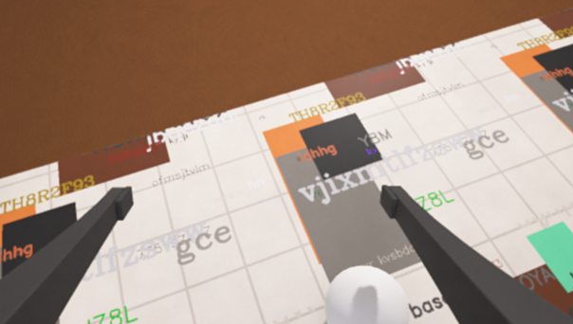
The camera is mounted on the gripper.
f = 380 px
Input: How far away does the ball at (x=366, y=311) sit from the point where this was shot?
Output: The scene depth at the ball at (x=366, y=311) is 17.1 centimetres.
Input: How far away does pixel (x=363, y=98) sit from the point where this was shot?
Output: The scene depth at pixel (x=363, y=98) is 28.1 centimetres.
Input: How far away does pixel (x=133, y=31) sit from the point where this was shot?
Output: The scene depth at pixel (x=133, y=31) is 142.5 centimetres.
